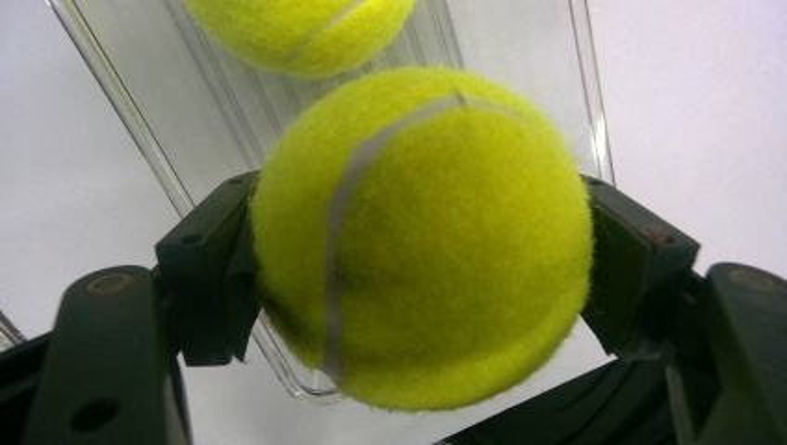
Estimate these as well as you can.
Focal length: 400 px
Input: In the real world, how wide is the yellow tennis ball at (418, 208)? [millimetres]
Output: Approx. 54 millimetres.
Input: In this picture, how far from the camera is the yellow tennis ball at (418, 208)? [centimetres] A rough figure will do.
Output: Approx. 5 centimetres.
